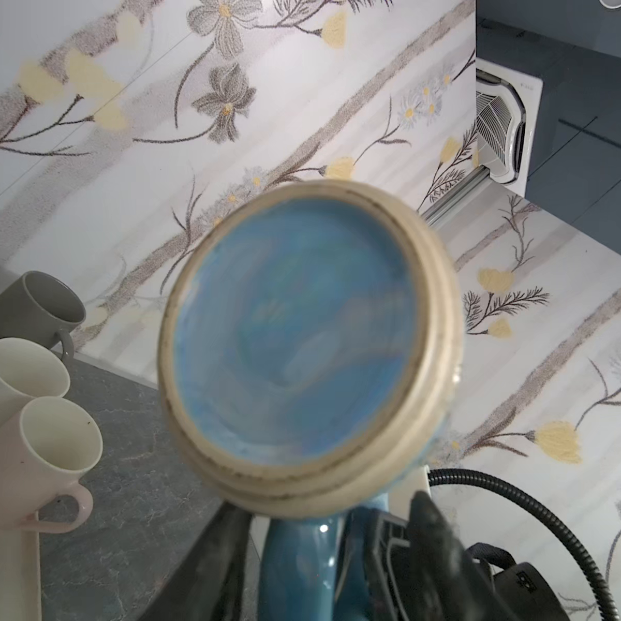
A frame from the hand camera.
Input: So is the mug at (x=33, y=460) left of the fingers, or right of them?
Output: left
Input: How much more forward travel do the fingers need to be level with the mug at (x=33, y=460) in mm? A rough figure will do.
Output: 149
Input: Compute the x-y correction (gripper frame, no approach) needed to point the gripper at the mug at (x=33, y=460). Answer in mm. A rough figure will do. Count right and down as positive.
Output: [-248, 152]
